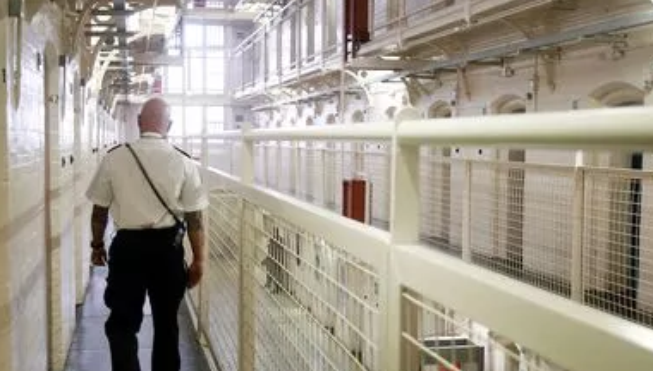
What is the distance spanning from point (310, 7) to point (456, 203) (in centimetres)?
664

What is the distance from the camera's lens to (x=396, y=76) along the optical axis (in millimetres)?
9259

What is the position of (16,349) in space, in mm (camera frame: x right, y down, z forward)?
(-1368, 724, 3427)

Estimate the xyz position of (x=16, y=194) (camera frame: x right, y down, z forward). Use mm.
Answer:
(-1356, 41, 3398)

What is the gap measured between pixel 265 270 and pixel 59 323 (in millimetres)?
2844

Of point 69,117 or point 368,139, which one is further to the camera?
point 69,117

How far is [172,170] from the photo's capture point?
428 cm

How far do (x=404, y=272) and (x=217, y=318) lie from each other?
13.0 feet

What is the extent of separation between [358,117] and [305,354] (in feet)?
33.2

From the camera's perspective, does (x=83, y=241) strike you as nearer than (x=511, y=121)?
No

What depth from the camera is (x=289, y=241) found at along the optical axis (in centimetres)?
271

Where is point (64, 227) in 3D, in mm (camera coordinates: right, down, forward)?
(-2090, 336, 6195)

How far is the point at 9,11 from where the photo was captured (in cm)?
333

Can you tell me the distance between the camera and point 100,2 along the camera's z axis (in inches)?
285

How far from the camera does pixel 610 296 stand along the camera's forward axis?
5.57 meters

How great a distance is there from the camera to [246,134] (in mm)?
3551

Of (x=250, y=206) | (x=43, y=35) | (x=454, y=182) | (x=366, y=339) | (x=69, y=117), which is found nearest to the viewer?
(x=366, y=339)

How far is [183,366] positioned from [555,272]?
288cm

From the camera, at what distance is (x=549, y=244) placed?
607 centimetres

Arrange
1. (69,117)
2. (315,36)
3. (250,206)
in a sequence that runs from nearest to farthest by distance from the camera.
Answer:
1. (250,206)
2. (69,117)
3. (315,36)

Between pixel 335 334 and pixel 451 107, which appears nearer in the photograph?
pixel 335 334

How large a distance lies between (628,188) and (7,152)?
416 centimetres

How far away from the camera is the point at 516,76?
698 cm
